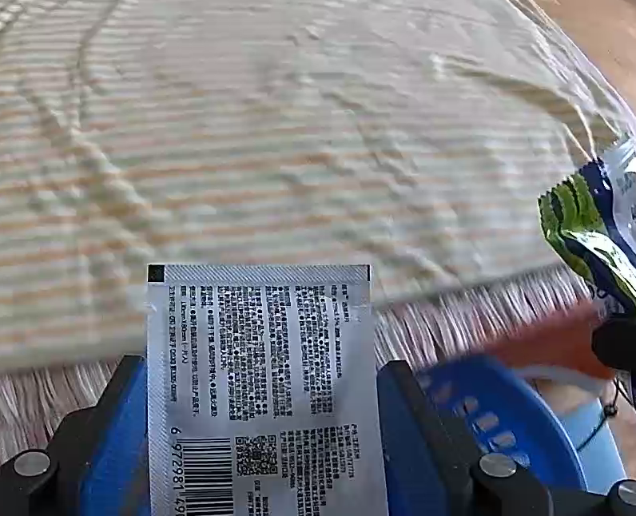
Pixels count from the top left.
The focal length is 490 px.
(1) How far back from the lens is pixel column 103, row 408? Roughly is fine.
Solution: ~4 inches
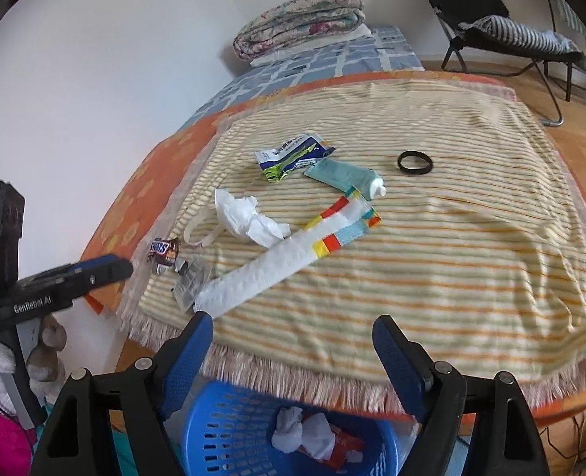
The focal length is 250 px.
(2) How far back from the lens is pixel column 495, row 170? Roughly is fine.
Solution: ~8 inches
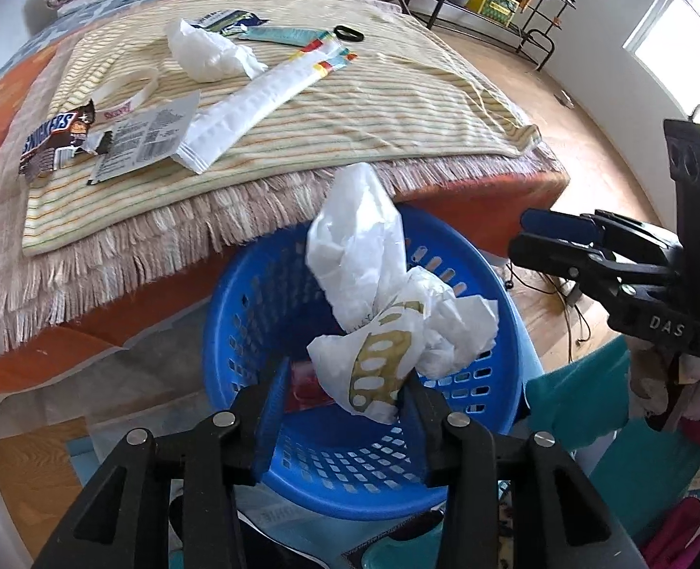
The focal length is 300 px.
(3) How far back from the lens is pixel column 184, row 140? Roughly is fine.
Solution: ~6 inches
